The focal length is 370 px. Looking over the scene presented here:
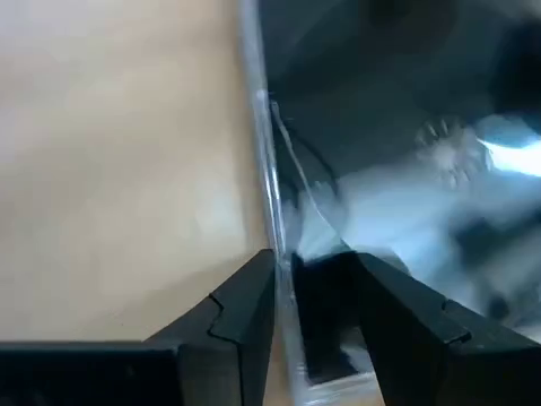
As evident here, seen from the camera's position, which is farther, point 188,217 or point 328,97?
point 328,97

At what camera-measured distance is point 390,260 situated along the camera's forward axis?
112 millimetres

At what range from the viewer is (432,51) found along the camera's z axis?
12.1cm

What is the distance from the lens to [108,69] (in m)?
0.088

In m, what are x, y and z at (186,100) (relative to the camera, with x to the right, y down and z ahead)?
(-0.022, -0.027, 0.097)

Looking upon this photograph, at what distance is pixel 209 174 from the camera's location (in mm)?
98

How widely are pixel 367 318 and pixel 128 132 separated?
7.4cm

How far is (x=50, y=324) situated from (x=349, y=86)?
102mm

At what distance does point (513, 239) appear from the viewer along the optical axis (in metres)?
0.115

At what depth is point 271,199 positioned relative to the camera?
0.353 feet

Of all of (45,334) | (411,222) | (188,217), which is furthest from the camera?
(411,222)

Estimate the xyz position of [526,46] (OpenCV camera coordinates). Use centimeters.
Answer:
(9.0, -5.5, 12.3)

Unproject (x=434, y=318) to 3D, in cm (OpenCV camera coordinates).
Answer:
(3.0, 2.1, 6.5)

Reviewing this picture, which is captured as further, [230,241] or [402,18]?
[402,18]

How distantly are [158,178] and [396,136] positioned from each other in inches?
2.94

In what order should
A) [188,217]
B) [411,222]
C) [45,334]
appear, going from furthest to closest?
[411,222]
[188,217]
[45,334]

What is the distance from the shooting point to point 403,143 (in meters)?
0.117

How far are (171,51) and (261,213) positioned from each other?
0.049m

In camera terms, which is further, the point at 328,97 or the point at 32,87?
the point at 328,97

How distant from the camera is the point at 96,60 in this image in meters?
0.087

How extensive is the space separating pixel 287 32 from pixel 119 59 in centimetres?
5.3

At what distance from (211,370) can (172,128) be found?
2.66 inches

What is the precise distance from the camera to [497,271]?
114 mm
